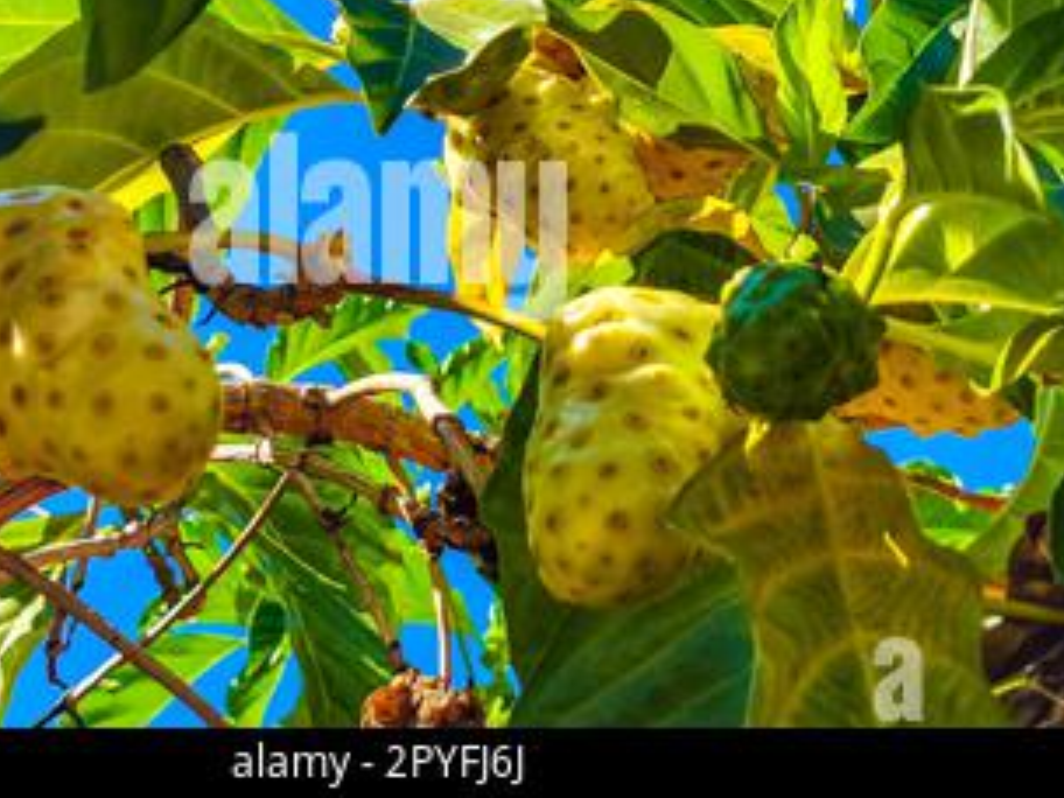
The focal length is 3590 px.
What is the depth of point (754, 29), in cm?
121.3
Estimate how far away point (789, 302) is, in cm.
93.2
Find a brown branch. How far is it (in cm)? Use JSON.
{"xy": [85, 617], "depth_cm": 110.5}
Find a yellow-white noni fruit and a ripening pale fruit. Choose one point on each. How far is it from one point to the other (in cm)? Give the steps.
Yellow-white noni fruit: at (621, 442), depth ≈ 93.0 cm
Ripening pale fruit: at (71, 351), depth ≈ 92.6 cm
Gap in the image plane ≈ 14.4 cm
Depth gap = 93.0 - 92.6 = 0.4 cm
Distance = sqrt(gap in the image plane^2 + depth gap^2) = sqrt(14.4^2 + 0.4^2) = 14.4 cm
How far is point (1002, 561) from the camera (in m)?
1.017
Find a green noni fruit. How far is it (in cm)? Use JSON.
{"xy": [792, 341], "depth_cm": 92.3}
